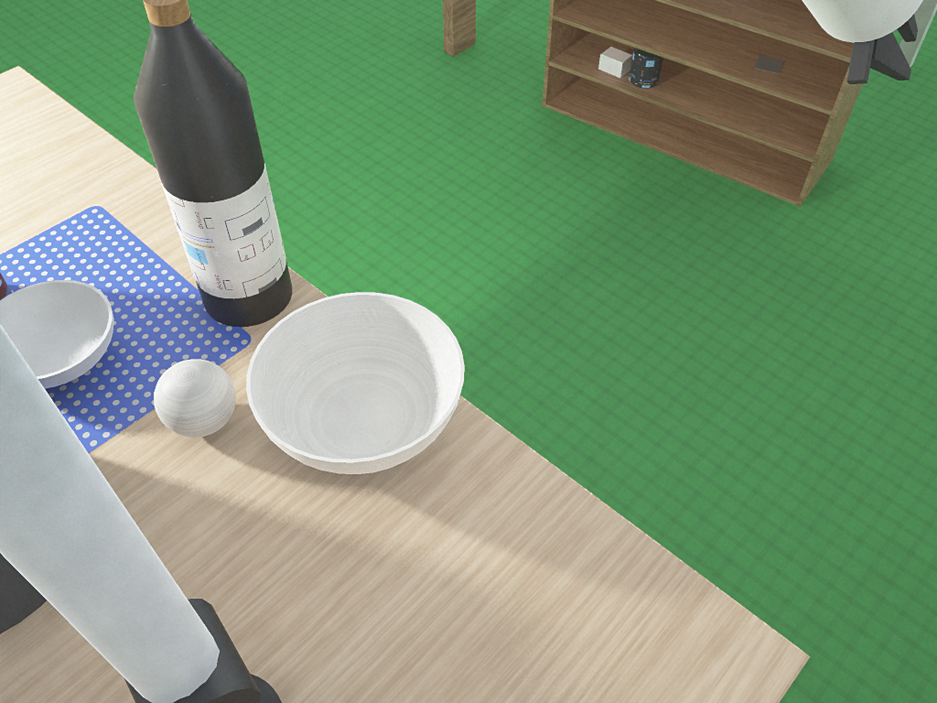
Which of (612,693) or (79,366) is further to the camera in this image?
(79,366)

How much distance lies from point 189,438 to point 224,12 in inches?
97.16

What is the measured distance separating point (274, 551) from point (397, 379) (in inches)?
7.45

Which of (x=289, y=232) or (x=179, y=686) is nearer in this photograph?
(x=179, y=686)

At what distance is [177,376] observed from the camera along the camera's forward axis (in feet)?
2.321

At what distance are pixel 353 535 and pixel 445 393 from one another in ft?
0.467

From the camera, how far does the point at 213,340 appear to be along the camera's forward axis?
819 mm

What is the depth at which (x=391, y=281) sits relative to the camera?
2.037 m

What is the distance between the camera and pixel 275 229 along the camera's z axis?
30.96 inches

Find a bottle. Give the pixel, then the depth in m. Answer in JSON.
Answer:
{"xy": [211, 168], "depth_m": 0.688}

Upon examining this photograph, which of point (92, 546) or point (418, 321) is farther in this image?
point (418, 321)

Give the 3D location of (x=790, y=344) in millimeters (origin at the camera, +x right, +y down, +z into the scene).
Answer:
(715, -15, 1912)

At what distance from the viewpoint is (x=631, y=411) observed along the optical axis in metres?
1.794

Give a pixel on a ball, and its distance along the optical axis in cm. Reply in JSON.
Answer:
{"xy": [195, 398], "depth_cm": 70.2}

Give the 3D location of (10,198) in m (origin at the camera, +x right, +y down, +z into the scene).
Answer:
(-0.508, -0.170, 0.953)

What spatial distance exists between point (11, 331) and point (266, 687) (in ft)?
1.456

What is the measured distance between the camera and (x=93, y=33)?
2748mm

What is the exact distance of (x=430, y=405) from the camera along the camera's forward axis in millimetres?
752

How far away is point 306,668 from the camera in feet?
2.033
